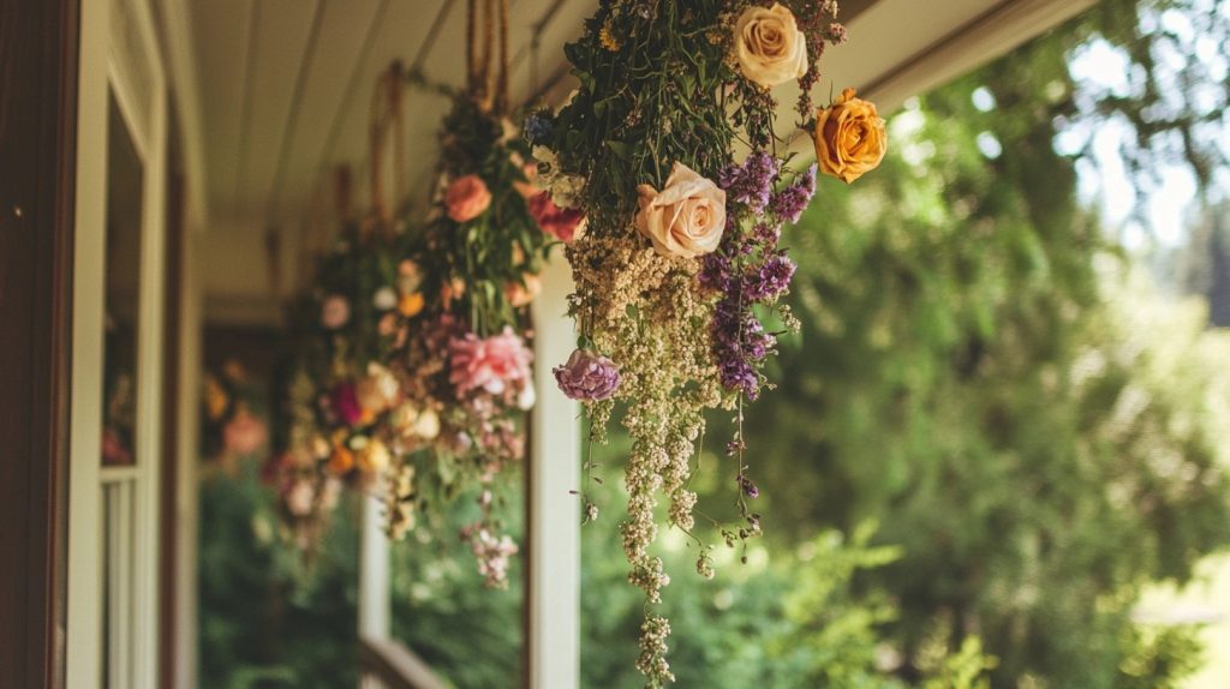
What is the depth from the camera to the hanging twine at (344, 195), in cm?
321.9
